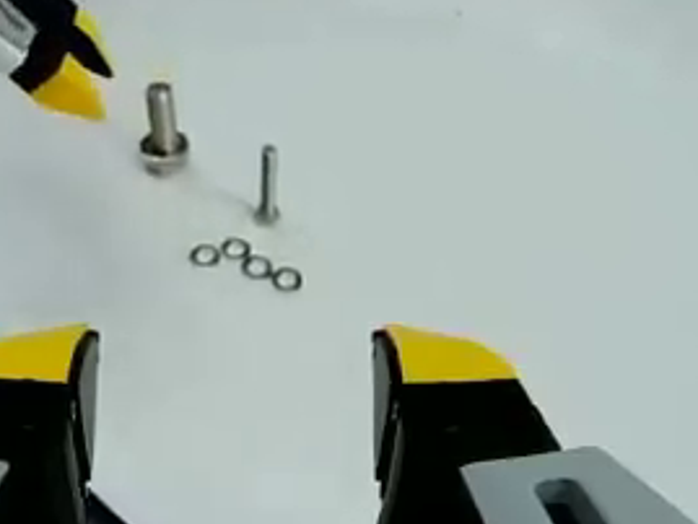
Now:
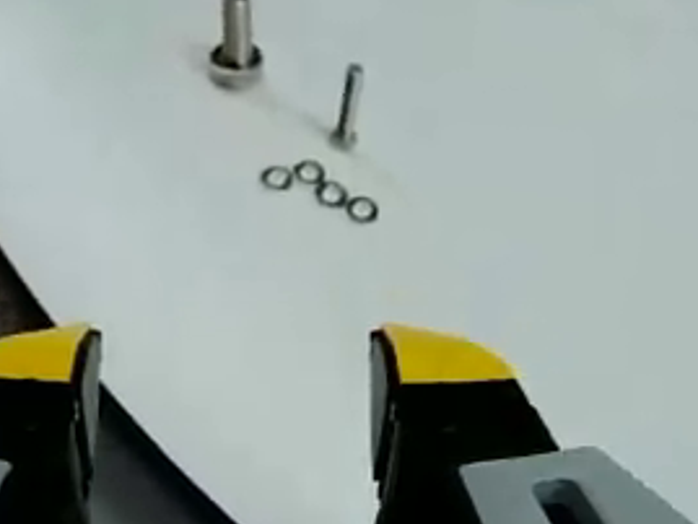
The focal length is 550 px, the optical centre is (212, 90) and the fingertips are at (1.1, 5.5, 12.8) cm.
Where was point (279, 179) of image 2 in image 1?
[207, 256]
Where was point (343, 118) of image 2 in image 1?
[264, 195]
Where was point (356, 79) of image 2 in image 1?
[272, 159]
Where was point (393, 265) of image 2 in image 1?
[321, 328]
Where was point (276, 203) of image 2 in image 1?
[205, 280]
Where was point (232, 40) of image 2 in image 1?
[158, 129]
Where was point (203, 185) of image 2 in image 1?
[136, 268]
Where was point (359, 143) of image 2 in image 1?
[281, 218]
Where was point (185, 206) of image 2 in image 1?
[119, 286]
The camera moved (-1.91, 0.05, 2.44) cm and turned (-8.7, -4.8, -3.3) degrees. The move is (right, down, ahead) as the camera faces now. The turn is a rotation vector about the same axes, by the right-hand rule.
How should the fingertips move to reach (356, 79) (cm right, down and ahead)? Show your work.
Same point in image 1: (272, 159)
Lens distortion: too large to triangulate
Estimated depth ≈ 29.8 cm
Right of the camera ≈ 8.0 cm
Down from the camera ≈ -0.6 cm
From the fingertips = (right, down, depth) - fingertips = (8.0, -0.6, 29.8) - (1.1, 5.5, 12.8) = (6.9, -6.1, 17.0) cm
Between the fingers? no
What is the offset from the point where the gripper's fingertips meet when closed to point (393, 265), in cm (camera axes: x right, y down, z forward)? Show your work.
Same point in image 1: (321, 328)
Lens distortion: too large to triangulate
Estimated depth ≈ 26.4 cm
Right of the camera ≈ 9.4 cm
Down from the camera ≈ 9.1 cm
From the fingertips = (right, down, depth) - fingertips = (9.4, 9.1, 26.4) - (1.1, 5.5, 12.8) = (8.3, 3.6, 13.6) cm
Between the fingers? no
